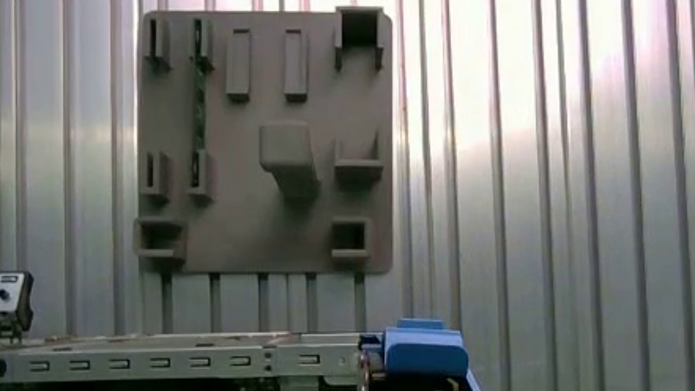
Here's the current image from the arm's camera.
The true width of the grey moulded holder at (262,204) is 209 mm.
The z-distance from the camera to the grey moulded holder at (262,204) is 512 mm.
